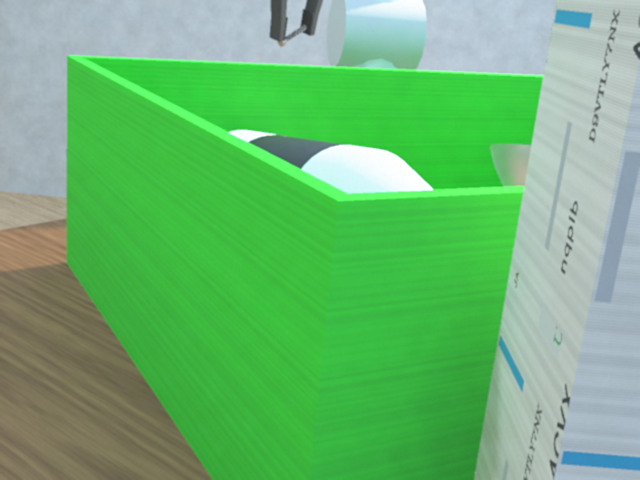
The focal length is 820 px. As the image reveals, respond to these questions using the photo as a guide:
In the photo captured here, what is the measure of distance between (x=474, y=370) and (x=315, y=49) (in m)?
2.850

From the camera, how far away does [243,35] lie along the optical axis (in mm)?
2987

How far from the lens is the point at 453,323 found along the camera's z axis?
23.1 cm

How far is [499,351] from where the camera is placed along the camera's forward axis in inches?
8.32

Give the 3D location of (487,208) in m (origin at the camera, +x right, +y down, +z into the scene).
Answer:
(0.046, -0.009, 0.224)

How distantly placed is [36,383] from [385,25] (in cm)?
38.6

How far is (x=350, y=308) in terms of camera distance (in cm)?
21.2

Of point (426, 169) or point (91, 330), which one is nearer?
point (91, 330)

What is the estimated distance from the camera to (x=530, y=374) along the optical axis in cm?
18.3

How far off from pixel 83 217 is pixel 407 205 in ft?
0.891

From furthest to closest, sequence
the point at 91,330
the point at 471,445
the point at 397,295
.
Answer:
the point at 91,330, the point at 471,445, the point at 397,295

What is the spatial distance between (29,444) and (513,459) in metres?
0.188

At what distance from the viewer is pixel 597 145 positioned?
0.504ft

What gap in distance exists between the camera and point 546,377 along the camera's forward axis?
0.562 ft

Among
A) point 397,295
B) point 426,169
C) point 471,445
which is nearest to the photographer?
point 397,295

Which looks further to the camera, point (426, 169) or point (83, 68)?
point (426, 169)

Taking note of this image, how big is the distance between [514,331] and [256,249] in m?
0.082

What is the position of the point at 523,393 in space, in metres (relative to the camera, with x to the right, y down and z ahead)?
(0.046, 0.035, 0.187)

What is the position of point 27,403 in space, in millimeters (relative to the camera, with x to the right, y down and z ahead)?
(-117, 65, 328)

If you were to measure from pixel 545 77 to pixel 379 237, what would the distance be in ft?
0.183

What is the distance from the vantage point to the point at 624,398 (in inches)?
6.14

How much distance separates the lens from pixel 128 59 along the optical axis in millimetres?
458
